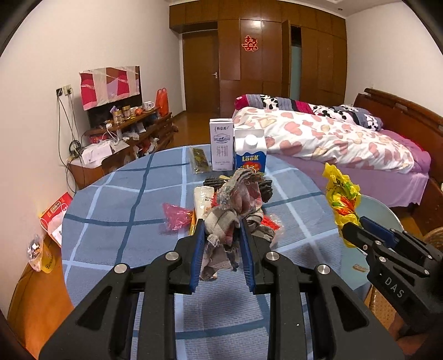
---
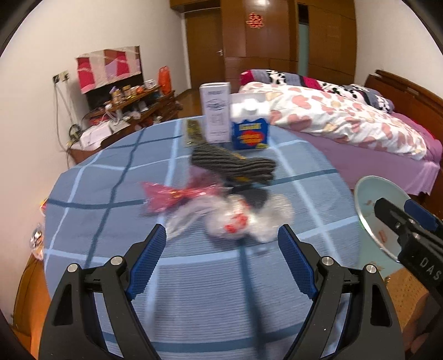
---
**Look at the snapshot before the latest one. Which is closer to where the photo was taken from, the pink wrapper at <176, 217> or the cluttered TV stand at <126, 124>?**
pink wrapper

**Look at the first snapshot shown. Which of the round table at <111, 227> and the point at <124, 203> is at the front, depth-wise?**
round table at <111, 227>

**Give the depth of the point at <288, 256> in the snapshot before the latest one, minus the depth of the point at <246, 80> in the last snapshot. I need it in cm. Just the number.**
-119.9

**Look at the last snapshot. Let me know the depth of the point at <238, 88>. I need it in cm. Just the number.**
298.8

